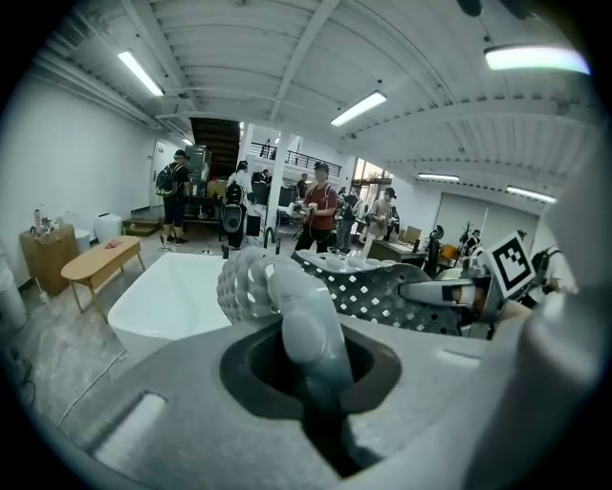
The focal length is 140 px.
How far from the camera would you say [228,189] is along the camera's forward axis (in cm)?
201.4

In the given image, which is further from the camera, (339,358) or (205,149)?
(205,149)

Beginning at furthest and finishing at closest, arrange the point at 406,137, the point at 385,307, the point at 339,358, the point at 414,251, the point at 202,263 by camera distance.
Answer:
1. the point at 406,137
2. the point at 414,251
3. the point at 202,263
4. the point at 385,307
5. the point at 339,358

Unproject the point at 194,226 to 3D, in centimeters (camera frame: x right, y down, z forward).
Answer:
(-241.6, -33.6, 265.2)

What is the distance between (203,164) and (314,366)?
352.7cm

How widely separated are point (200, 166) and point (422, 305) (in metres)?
3.576

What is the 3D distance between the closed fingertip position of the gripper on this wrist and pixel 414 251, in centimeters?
192.9

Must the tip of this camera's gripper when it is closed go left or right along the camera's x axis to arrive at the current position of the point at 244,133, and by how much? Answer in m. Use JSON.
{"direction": "left", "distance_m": 1.331}

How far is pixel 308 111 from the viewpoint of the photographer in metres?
2.091

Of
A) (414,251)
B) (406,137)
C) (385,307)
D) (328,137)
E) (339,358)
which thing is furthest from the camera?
(328,137)

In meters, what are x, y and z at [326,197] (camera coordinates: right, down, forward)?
(0.241, -0.522, 1.644)

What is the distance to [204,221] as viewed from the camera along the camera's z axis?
7.741ft

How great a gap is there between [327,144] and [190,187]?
3.103 meters

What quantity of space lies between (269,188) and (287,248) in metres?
1.428

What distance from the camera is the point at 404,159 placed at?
9.930ft

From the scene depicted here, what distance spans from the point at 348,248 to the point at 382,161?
9.495 feet

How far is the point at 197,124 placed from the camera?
7.131 ft

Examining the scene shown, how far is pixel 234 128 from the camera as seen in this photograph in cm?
258.0

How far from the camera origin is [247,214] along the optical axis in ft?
8.322

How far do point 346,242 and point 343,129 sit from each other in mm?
2453

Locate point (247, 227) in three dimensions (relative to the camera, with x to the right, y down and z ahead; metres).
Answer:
(-1.104, -0.273, 2.573)

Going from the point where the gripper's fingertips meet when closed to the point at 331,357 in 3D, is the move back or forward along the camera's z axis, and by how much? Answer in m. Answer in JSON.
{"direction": "back", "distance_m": 0.046}

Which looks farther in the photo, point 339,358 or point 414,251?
point 414,251

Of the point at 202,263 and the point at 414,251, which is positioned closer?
the point at 202,263

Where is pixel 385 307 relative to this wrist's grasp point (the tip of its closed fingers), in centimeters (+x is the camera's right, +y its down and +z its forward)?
(11.6, 4.9, 8.6)

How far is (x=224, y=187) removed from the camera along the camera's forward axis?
2.552 metres

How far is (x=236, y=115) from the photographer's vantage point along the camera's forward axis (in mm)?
2052
